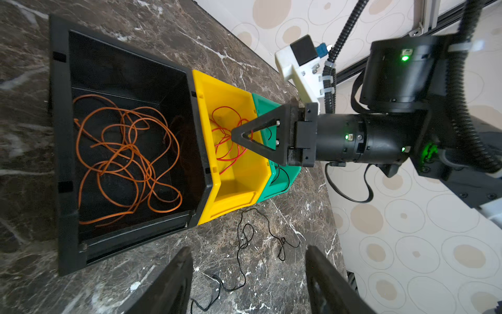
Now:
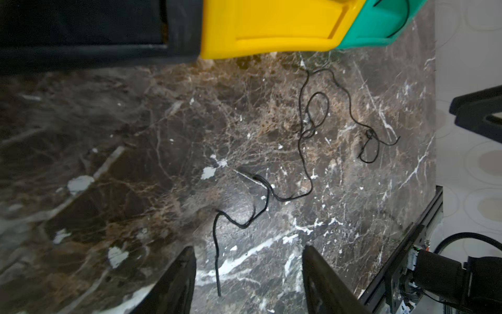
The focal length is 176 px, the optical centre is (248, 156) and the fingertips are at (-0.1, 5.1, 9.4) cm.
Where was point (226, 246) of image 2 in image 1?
out of view
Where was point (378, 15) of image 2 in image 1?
[274, 186]
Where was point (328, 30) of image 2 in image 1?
[248, 201]
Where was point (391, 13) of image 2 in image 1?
[281, 183]
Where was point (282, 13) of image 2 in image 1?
[228, 203]
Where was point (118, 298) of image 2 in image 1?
out of view
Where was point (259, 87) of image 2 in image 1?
[218, 224]
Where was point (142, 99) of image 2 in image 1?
[166, 240]
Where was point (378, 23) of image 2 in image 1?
[275, 189]
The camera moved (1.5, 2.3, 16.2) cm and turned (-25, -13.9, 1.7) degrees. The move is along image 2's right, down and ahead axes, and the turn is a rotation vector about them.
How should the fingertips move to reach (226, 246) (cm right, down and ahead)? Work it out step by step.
In image 1: out of view, so can't triangulate
Estimated depth ≈ 12.8 cm
Right of the camera ≈ -1.6 cm
Down from the camera ≈ 6.0 cm
Offset = (right, down, depth) - fingertips = (-1.6, 6.0, 12.8) - (-0.1, 5.1, 9.4) = (-1.5, 0.9, 3.4) cm
Would closing now pinch that exact spot? no
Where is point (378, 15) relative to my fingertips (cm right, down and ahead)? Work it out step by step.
In image 1: (274, 186)
Lens distortion: small, but non-square pixels can throw off triangulation
Estimated depth ≈ 15.3 cm
Right of the camera ≈ 11.3 cm
Down from the camera ≈ -11.5 cm
Offset = (right, down, depth) - fingertips = (11.3, -11.5, 15.3) - (-0.1, 5.1, 9.4) = (11.4, -16.6, 5.9) cm
Would closing now pinch that exact spot? no
